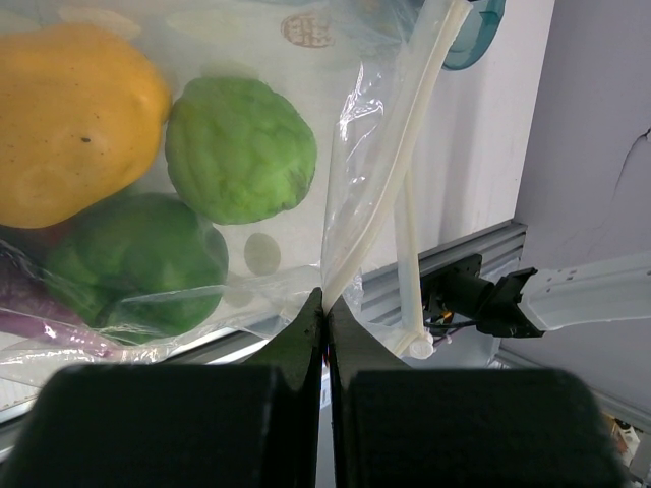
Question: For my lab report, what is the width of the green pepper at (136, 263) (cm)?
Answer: Around 7.9 cm.

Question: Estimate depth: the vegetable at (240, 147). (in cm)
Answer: Around 18.2 cm.

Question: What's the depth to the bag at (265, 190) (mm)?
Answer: Around 191 mm.

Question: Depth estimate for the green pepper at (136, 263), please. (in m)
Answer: Around 0.186 m.

